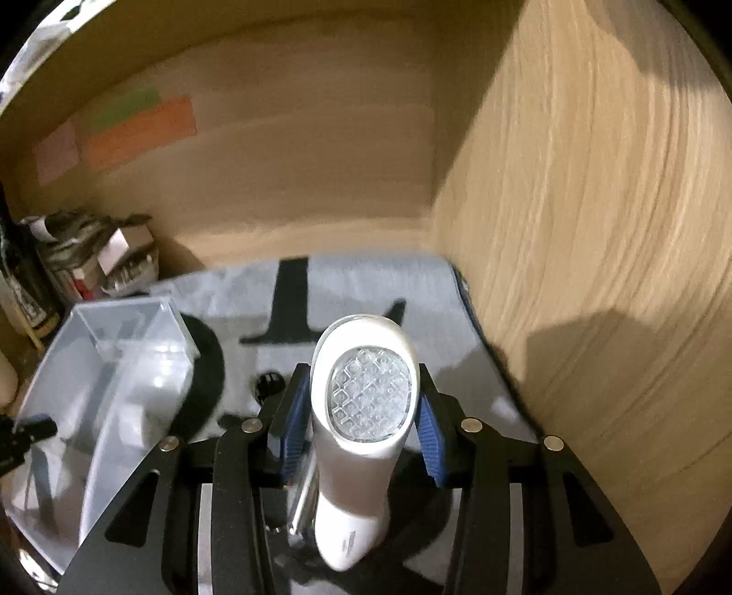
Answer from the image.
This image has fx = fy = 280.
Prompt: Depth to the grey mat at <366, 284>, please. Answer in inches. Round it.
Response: 13 in.

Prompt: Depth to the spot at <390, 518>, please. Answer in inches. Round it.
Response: 5 in.

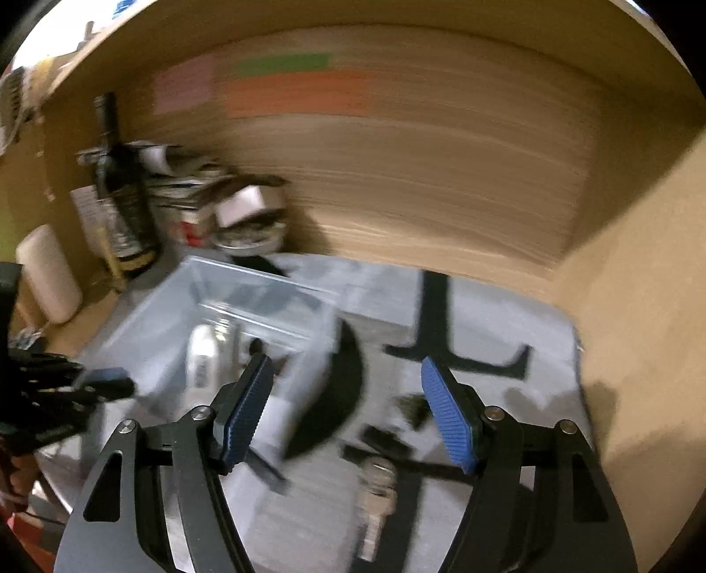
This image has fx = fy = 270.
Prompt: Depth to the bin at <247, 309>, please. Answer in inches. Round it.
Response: 11 in.

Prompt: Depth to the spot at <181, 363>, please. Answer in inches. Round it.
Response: 9 in.

